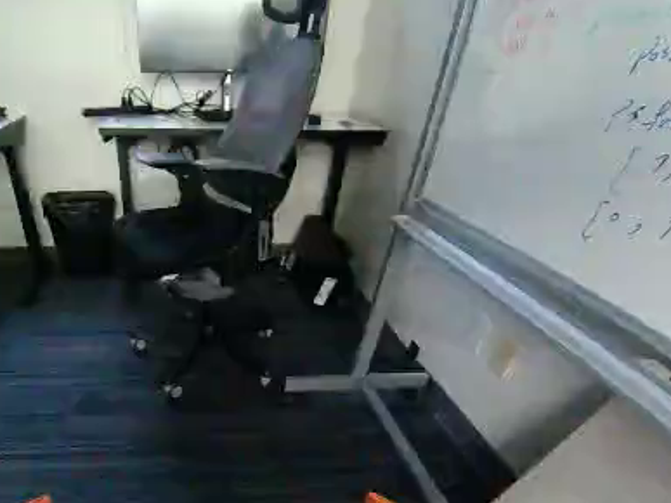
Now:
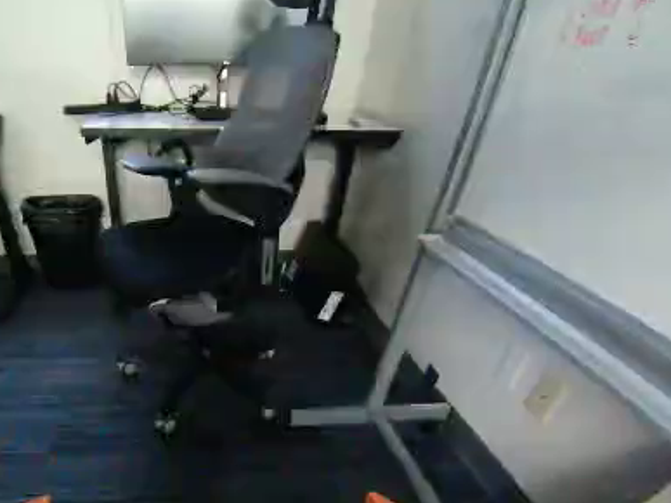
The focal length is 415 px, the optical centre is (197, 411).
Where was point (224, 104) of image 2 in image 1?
[227, 107]
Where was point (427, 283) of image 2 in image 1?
[400, 259]
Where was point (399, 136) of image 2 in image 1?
[387, 135]
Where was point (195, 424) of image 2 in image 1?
[199, 390]
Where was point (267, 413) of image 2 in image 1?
[264, 380]
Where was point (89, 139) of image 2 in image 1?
[106, 138]
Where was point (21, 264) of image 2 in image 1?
[41, 255]
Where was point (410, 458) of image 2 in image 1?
[392, 421]
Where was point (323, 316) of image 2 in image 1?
[318, 301]
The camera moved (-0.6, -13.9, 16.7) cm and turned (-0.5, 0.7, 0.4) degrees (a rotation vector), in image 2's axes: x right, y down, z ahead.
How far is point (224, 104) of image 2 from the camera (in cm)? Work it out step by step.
Match in image 1: (227, 107)
Lens distortion: small
With the camera's turn undone = (227, 107) rotated by (0.5, -0.7, -0.4) degrees = (220, 101)
Parallax in x = 220 - 224 = -4 px, too small to triangulate
Depth by eye ≈ 185.2 cm
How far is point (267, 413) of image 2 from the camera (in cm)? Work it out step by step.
Match in image 1: (264, 380)
Lens distortion: small
With the camera's turn undone = (264, 380) rotated by (0.5, -0.7, -0.4) degrees = (259, 376)
Parallax in y = 376 - 413 = -37 px
Pixels from centre = 376 - 411 = -35 px
Depth = (focal length · move down - pixels from centre · move ahead) / parallax = (415 · (-13.9) - (-35) · 16.7) / (-37) = (-5768.5 - (-584.5)) / (-37) = -5184 / (-37) = 140.1 cm
